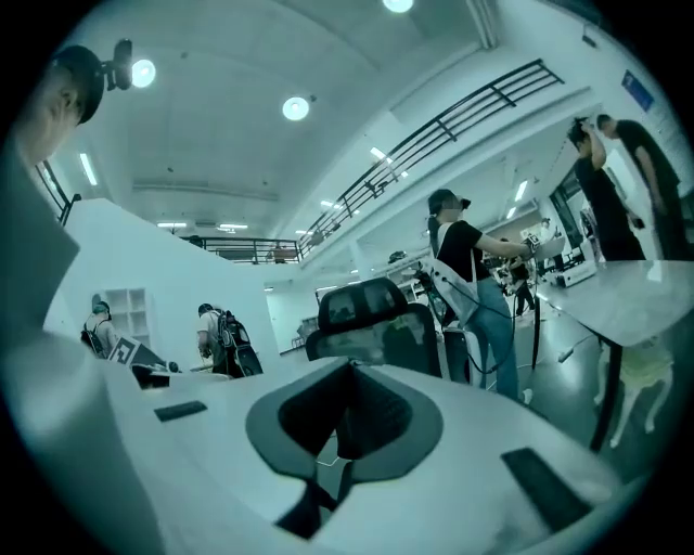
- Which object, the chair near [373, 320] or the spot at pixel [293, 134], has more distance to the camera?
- My answer is the spot at pixel [293, 134].
